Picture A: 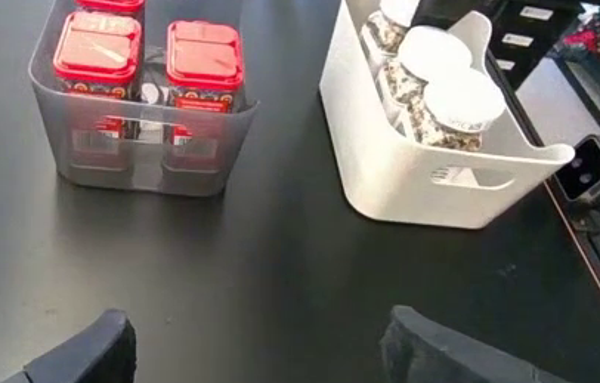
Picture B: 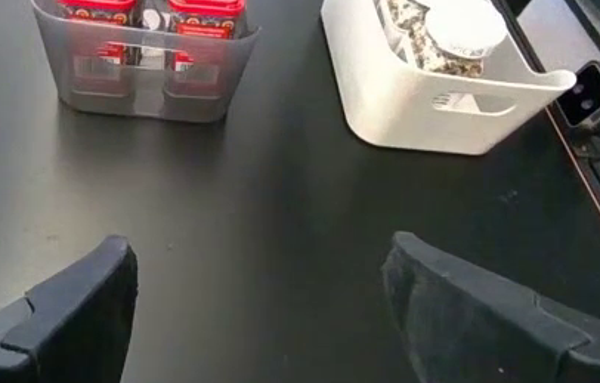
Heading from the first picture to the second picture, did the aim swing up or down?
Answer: down
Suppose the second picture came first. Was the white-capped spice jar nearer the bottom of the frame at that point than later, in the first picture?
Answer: no
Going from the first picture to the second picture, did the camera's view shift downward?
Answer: yes
